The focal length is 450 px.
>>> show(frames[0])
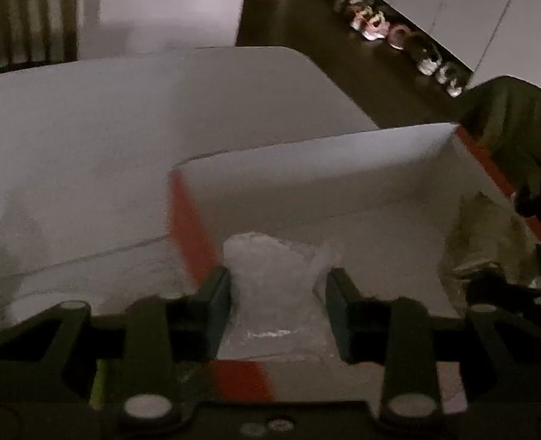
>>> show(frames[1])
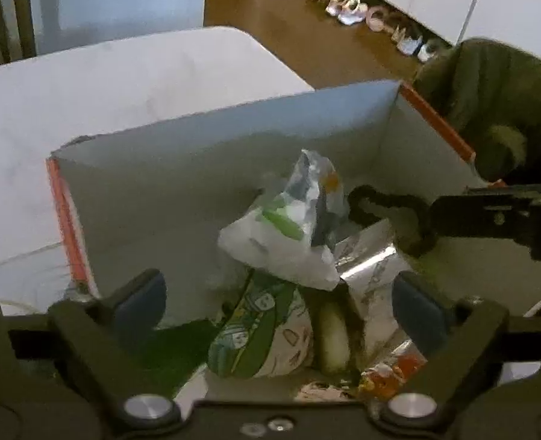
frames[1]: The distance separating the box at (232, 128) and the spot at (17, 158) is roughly 0.8 feet.
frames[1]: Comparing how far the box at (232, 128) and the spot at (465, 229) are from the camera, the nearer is the spot at (465, 229).
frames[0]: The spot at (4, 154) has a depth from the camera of 1.3 feet.
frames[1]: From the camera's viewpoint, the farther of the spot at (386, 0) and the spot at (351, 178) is the spot at (386, 0).
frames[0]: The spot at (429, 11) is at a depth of 6.6 feet.
